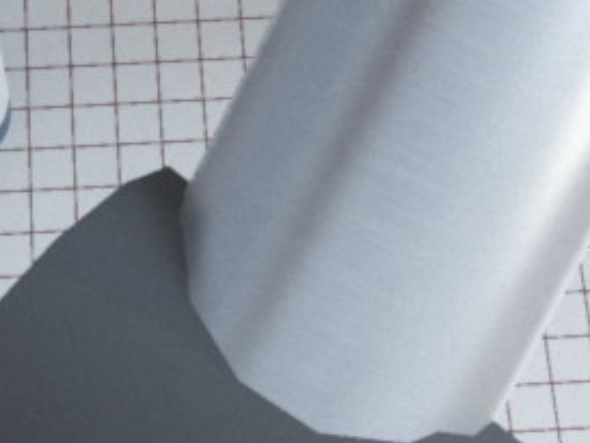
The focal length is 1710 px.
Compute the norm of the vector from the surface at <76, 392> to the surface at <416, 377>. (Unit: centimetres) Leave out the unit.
5.2
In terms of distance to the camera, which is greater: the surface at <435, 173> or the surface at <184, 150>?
surface at <184, 150>
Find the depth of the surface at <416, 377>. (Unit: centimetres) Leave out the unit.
26.8
